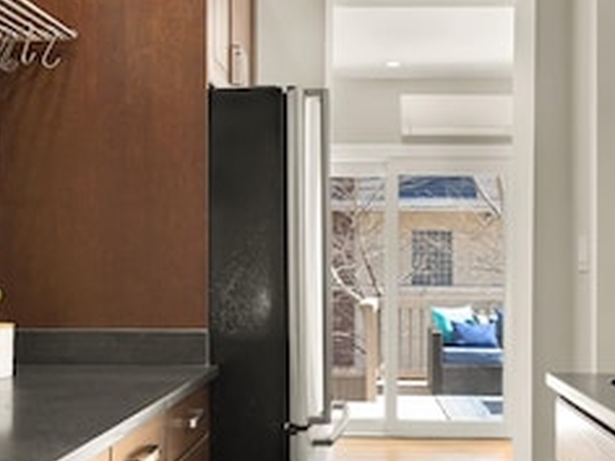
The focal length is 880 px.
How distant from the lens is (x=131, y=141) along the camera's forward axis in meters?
2.65

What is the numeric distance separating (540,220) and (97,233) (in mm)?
1818

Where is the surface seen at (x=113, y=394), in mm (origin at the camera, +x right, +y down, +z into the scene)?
(-428, 367, 1964)

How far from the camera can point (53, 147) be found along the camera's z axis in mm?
2675

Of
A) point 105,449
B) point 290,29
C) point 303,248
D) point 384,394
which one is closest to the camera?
point 105,449

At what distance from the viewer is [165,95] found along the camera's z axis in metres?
2.64

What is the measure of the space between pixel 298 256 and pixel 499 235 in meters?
4.01

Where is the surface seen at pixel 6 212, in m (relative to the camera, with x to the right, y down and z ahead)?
(-0.89, -0.05, 2.67)

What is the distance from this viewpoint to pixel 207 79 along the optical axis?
2.65 metres

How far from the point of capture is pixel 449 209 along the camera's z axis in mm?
6374

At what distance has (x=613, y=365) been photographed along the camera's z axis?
3.14m

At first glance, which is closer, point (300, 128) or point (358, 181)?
point (300, 128)

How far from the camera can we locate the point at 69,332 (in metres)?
2.64

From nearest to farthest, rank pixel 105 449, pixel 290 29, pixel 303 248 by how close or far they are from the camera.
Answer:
pixel 105 449 < pixel 303 248 < pixel 290 29

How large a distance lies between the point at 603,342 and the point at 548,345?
0.41 meters

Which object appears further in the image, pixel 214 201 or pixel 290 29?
pixel 290 29

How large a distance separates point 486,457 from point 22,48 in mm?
3939

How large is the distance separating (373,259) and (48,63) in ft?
13.1

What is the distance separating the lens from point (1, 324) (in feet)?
8.09

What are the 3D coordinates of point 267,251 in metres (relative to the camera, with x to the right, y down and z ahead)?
(-0.11, 0.06, 2.58)

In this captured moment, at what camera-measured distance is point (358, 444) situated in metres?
5.99

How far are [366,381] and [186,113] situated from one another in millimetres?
4138

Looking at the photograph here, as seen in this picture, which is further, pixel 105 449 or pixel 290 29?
pixel 290 29
